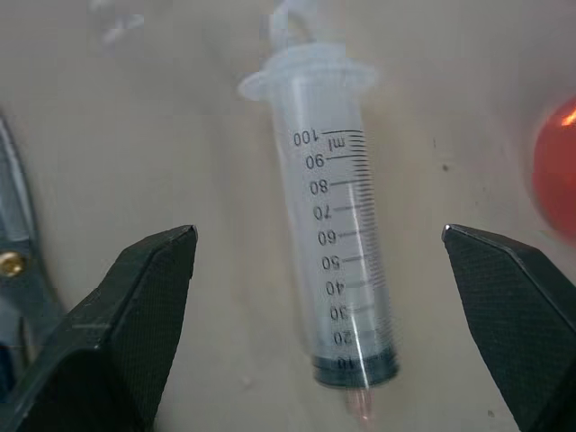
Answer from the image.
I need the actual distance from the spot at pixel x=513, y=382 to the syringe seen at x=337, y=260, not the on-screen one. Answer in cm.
7.5
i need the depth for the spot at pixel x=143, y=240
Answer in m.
0.084
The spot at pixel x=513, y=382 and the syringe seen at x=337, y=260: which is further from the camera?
syringe seen at x=337, y=260
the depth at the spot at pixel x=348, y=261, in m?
0.138
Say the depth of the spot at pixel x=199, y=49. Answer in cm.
14.9
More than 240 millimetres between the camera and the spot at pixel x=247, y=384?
no
